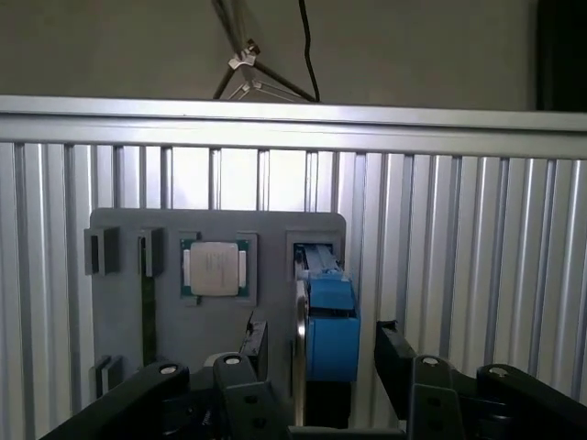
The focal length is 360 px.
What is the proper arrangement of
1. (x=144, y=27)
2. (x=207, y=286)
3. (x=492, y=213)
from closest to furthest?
(x=207, y=286), (x=492, y=213), (x=144, y=27)

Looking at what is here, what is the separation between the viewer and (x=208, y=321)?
29.3 centimetres

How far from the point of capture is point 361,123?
29.1 centimetres

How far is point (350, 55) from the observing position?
1.04m

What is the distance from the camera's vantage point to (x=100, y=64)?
103.5 cm

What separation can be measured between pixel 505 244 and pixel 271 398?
0.29m

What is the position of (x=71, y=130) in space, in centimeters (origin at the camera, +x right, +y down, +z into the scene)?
(-18.1, -7.4, 28.7)

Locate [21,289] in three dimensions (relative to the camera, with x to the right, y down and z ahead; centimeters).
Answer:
(-23.0, 5.6, 29.8)

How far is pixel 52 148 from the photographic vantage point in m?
0.29

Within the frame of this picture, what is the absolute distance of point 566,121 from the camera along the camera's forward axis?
0.29 m

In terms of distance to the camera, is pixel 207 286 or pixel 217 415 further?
pixel 207 286

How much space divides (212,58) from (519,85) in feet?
3.01

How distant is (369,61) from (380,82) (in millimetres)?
67

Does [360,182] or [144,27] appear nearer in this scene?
[360,182]

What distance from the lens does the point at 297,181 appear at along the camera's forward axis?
0.29 metres

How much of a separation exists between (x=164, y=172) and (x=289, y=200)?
0.10 metres

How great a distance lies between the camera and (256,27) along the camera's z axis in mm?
1026

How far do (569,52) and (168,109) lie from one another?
3.855ft

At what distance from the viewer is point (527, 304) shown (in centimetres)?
30.5

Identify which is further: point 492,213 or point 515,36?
point 515,36

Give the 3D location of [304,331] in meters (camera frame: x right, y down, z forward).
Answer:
(0.004, 0.045, 0.148)

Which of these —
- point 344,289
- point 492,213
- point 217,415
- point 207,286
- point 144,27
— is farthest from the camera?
point 144,27

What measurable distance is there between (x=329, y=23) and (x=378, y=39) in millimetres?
150
